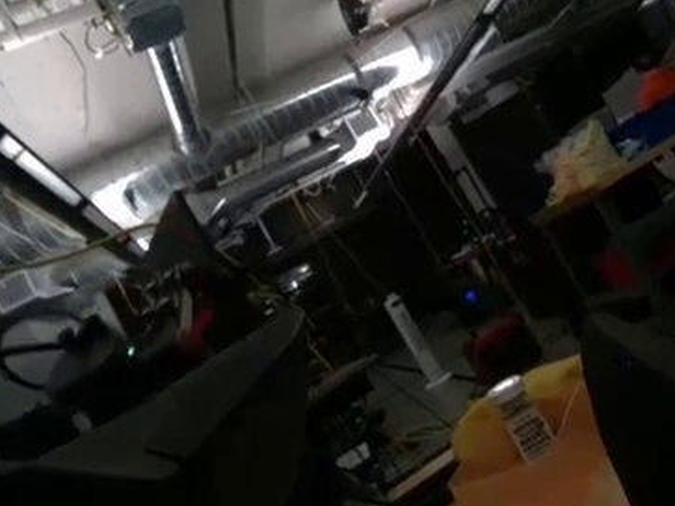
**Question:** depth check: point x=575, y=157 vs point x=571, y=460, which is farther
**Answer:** point x=575, y=157

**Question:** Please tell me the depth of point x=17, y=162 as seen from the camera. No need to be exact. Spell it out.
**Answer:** two hundred sixty-six centimetres

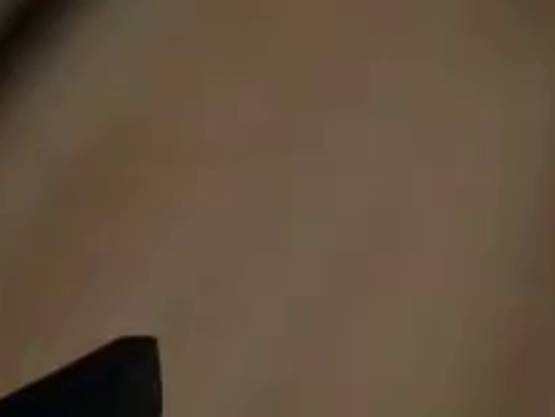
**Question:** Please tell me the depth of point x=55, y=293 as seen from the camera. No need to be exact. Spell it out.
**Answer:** thirty-seven centimetres

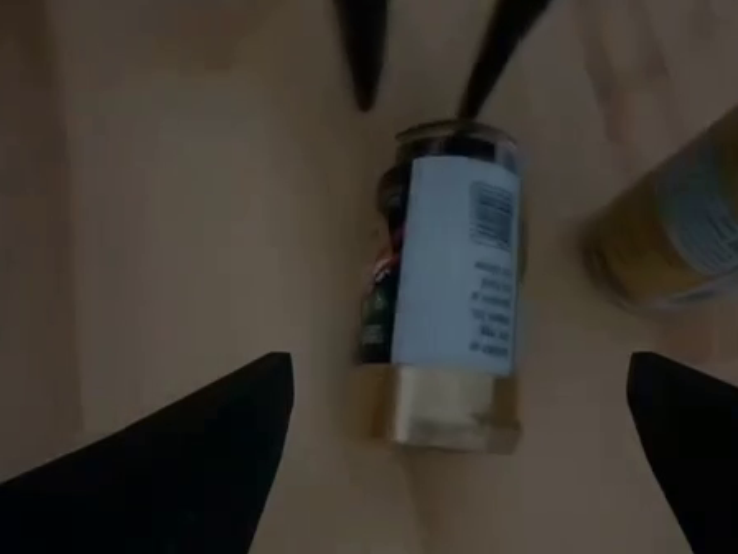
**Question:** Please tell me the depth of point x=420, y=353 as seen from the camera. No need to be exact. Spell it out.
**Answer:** seventeen centimetres

